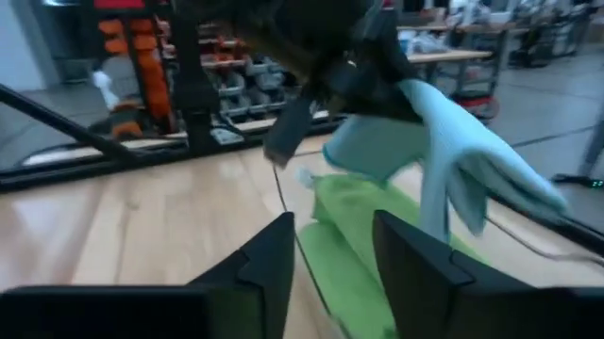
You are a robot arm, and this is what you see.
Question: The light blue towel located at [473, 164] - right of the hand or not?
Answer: yes

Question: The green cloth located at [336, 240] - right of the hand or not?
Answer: yes

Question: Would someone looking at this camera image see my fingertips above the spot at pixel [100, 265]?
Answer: yes

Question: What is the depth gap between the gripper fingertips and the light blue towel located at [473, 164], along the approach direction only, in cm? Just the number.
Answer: 6.6

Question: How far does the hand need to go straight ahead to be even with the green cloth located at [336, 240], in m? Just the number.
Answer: 0.159

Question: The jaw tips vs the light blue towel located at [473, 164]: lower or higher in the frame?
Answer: lower

